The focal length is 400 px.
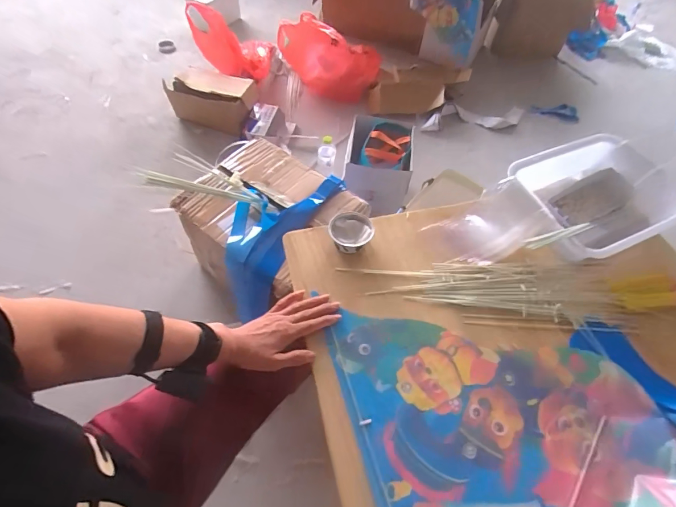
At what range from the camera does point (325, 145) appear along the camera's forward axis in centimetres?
147.0

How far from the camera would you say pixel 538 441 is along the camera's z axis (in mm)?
600

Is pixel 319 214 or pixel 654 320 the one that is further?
pixel 319 214

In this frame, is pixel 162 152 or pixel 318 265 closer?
pixel 318 265

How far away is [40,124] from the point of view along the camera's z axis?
1716mm

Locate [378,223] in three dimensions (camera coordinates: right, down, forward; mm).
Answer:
(83, -61, 798)

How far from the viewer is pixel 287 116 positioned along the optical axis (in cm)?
182.2

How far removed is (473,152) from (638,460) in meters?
1.484

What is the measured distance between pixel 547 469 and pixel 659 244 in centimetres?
51.0

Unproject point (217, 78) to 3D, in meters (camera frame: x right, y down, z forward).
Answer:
(-0.526, -0.772, 1.716)

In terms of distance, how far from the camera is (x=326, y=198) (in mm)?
1097

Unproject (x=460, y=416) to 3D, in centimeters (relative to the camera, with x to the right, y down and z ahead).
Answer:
(18.4, 24.2, 60.4)

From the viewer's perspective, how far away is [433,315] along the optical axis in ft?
2.284

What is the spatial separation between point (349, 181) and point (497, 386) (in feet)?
2.866

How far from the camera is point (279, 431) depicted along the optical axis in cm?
108.9

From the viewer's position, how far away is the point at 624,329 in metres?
0.699

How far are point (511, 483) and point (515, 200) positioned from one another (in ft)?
1.593

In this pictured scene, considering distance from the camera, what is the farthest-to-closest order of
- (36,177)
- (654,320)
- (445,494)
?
(36,177) → (654,320) → (445,494)

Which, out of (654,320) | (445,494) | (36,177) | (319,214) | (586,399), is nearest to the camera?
(445,494)

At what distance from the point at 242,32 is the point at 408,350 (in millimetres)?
2524

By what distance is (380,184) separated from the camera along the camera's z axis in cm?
133.9

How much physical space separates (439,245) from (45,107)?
1.895 m

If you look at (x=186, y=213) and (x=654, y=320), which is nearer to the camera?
(x=654, y=320)
